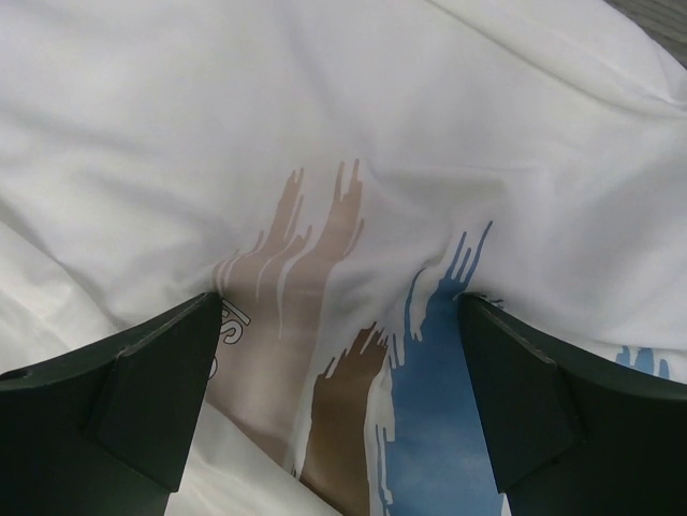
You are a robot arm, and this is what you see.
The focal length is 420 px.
**Estimate the distance between the camera and the point at [549, 235]. Give it in centimetres. Digits only.**
14.5

**I want to know how far the point at [215, 411] is from the camera. Give it in centimetres. Digits only.**
15.1

**Looking at this photo, what's the depth of the point at [208, 158] in centimetres? Digits only.**
15.2

**How far from the camera would you say the point at [585, 129] is in centimetres? Digits only.**
14.5

**how far apart the point at [227, 420] and the point at [602, 135]
Give it in centimetres. Digits only.**
16.6

**Compute the depth of the point at [227, 420] in camera coordinates. Give it in centimetres. Digits only.**
15.1

